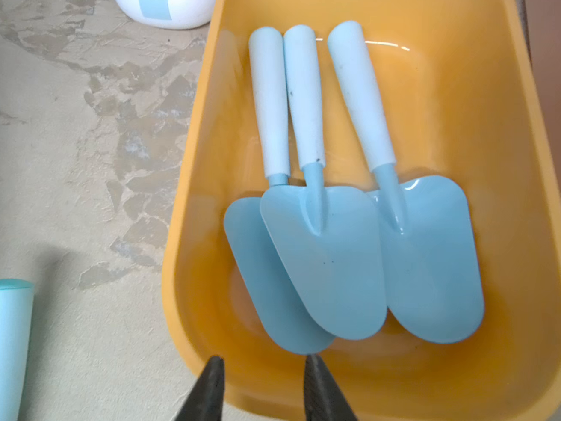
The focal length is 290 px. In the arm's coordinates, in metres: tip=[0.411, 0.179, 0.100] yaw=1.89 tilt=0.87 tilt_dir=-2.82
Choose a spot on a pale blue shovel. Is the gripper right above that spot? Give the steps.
Pale blue shovel: at (426, 227)
Going straight down, the gripper lands at: (264, 367)
Offset right in the picture ≈ 0.094 m
Offset up in the picture ≈ 0.072 m
Picture right, in the arm's axes = (cos(yaw), sin(yaw)) = (cos(1.89), sin(1.89)) = (-0.314, 0.949)
Picture up, in the arm's axes = (-sin(yaw), cos(yaw)) = (-0.949, -0.314)
Move = offset right × picture right + offset up × picture up = 0.094 × (-0.314, 0.949) + 0.072 × (-0.949, -0.314) = (-0.098, 0.067) m
New position = tip + move = (0.411, 0.179) + (-0.098, 0.067) = (0.313, 0.246) m
Length of the move = √((-0.098)² + 0.067²) = 0.119 m
Lined up (within 0.02 m)? 0.119 ≥ 0.02, so no
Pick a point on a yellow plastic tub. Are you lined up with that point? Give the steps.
Yellow plastic tub: at (477, 391)
Going straight down, the gripper lands at: (264, 367)
Offset right in the picture ≈ 0.090 m
Offset up in the picture ≈ -0.005 m
Picture right, in the arm's axes = (cos(yaw), sin(yaw)) = (cos(1.89), sin(1.89)) = (-0.314, 0.949)
Picture up, in the arm's axes = (-sin(yaw), cos(yaw)) = (-0.949, -0.314)
Move = offset right × picture right + offset up × picture up = 0.090 × (-0.314, 0.949) + (-0.005) × (-0.949, -0.314) = (-0.024, 0.087) m
New position = tip + move = (0.411, 0.179) + (-0.024, 0.087) = (0.387, 0.266) m
Length of the move = √((-0.024)² + 0.087²) = 0.090 m
Lined up (within 0.02 m)? 0.090 ≥ 0.02, so no
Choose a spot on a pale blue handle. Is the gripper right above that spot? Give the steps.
Pale blue handle: at (346, 40)
Going straight down, the gripper lands at: (264, 367)
Offset right in the picture ≈ 0.054 m
Offset up in the picture ≈ 0.191 m
Picture right, in the arm's axes = (cos(yaw), sin(yaw)) = (cos(1.89), sin(1.89)) = (-0.314, 0.949)
Picture up, in the arm's axes = (-sin(yaw), cos(yaw)) = (-0.949, -0.314)
Move = offset right × picture right + offset up × picture up = 0.054 × (-0.314, 0.949) + 0.191 × (-0.949, -0.314) = (-0.198, -0.009) m
New position = tip + move = (0.411, 0.179) + (-0.198, -0.009) = (0.213, 0.170) m
Length of the move = √((-0.198)² + (-0.009)²) = 0.198 m
Lined up (within 0.02 m)? 0.198 ≥ 0.02, so no
